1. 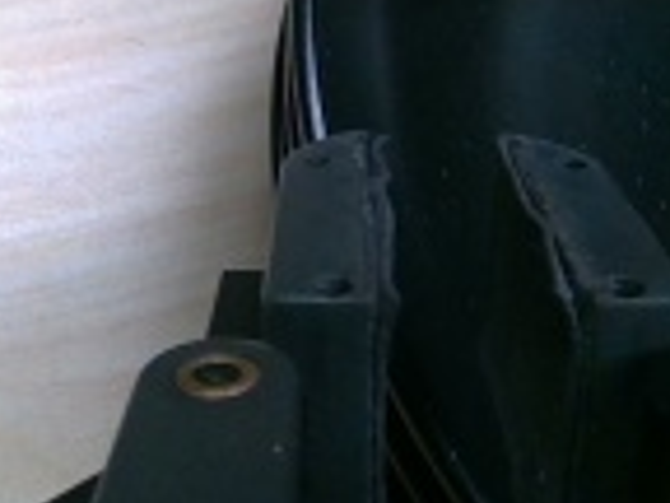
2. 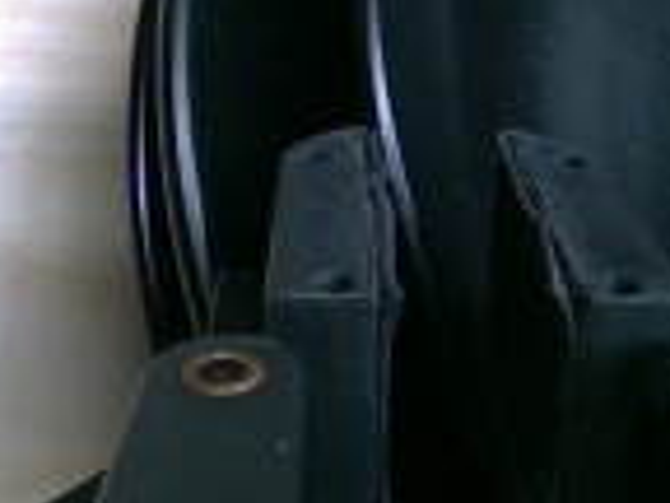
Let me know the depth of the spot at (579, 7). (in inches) Estimated at 6.8in.
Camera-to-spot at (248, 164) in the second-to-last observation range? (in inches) Estimated at 7.0in.
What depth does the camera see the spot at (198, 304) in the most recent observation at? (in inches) I'd estimate 3.7in.
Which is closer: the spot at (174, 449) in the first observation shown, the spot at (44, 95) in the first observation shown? The spot at (174, 449) in the first observation shown is the nearer one.
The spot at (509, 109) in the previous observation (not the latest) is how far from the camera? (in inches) Roughly 6.9in.
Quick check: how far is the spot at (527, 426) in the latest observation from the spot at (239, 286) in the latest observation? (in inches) I get 1.1in.
